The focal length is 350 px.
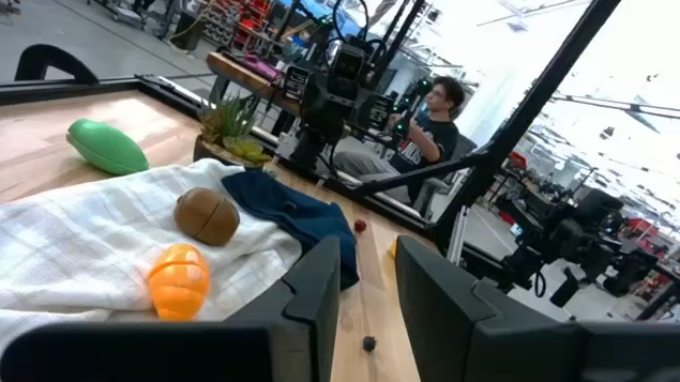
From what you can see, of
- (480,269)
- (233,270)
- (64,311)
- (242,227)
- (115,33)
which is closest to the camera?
(64,311)

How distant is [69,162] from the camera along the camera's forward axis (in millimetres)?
388

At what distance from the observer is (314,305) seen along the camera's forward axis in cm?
6.4

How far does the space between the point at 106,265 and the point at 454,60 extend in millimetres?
4746

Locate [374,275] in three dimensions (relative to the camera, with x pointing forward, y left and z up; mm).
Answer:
(528, -52, -129)

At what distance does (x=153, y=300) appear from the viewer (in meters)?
0.261

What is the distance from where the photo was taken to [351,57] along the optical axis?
1.880 feet

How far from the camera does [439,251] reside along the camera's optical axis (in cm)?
79.1

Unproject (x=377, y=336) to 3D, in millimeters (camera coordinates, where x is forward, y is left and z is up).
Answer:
(399, -43, -168)

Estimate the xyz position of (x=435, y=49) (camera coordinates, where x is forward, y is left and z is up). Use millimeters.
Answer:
(4522, -1247, 1847)

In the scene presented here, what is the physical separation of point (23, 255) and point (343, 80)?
0.470 meters

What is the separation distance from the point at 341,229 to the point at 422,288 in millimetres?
416

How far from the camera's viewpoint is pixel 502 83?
13.338 ft

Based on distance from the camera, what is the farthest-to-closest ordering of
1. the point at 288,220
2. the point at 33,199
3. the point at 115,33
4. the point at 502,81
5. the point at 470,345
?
1. the point at 115,33
2. the point at 502,81
3. the point at 288,220
4. the point at 33,199
5. the point at 470,345

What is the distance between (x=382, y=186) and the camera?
781 millimetres

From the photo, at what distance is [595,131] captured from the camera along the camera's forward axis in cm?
394.9

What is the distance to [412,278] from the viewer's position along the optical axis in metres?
0.087

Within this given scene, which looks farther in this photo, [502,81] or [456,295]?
[502,81]

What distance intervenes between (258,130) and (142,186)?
50.0cm

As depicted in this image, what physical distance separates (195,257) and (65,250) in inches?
3.48

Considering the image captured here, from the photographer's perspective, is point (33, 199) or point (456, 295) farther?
point (33, 199)

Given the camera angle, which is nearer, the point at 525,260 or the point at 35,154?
the point at 35,154

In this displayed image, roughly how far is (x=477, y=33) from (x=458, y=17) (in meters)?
0.311
